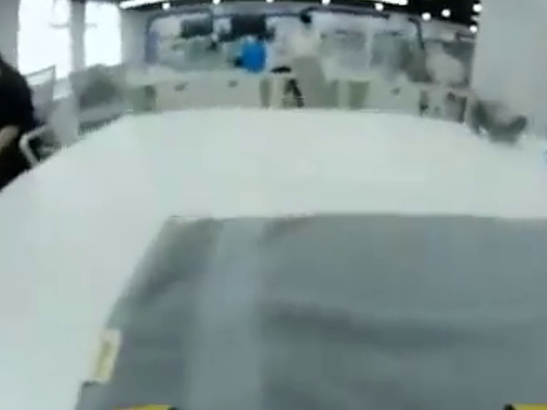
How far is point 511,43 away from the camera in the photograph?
2.231m

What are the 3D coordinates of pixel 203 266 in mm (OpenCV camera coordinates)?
(-63, 52, 306)

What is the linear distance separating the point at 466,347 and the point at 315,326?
0.108 metres

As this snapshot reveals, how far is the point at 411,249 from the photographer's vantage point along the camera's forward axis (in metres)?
0.329

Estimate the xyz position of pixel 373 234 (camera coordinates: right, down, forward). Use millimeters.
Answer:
(104, 30, 359)

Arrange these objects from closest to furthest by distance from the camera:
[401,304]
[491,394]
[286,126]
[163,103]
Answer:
[491,394] → [401,304] → [286,126] → [163,103]

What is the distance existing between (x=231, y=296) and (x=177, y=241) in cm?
11.4

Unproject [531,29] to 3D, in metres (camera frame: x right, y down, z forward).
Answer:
(1.887, -1.514, 1.981)

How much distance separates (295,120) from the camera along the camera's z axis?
2.584 feet

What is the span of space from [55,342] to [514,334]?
13.61 inches

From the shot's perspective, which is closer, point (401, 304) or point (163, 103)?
point (401, 304)

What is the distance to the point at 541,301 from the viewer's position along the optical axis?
0.786 feet

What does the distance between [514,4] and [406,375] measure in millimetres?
3240

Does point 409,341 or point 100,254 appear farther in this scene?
point 100,254

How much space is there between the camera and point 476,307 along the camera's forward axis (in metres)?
0.239

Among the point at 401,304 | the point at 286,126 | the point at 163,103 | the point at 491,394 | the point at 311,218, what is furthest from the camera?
the point at 163,103

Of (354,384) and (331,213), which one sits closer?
(354,384)

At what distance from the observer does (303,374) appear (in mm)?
192

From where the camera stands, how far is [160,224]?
15.23 inches

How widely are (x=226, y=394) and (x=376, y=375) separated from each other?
90 millimetres

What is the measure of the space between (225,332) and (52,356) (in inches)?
5.21

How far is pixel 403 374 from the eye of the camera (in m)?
0.185

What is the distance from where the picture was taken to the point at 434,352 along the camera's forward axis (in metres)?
0.200
